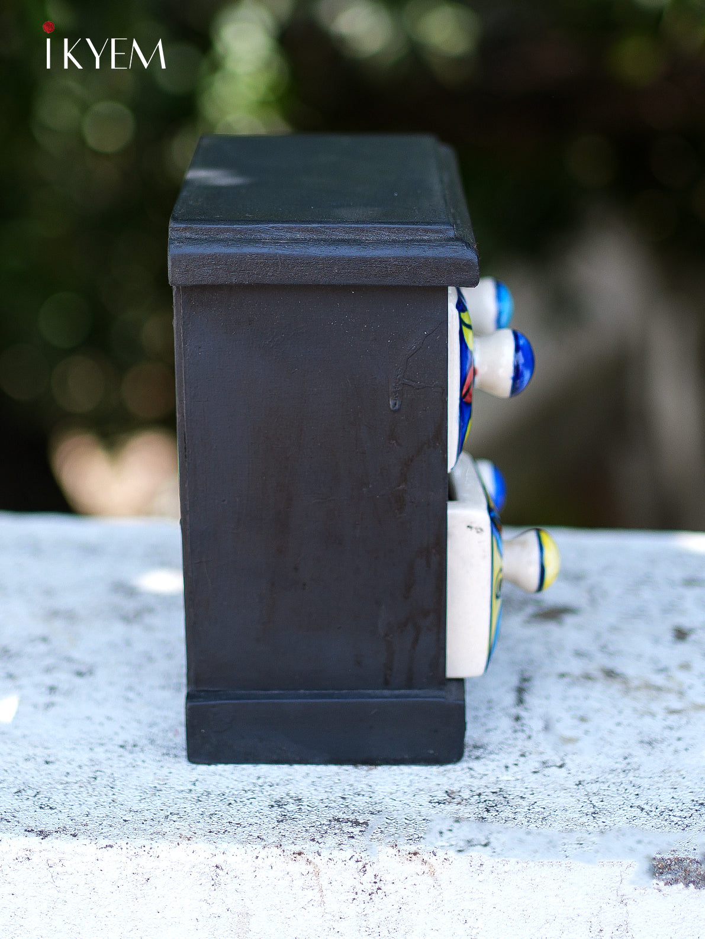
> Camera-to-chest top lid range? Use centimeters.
60.6cm
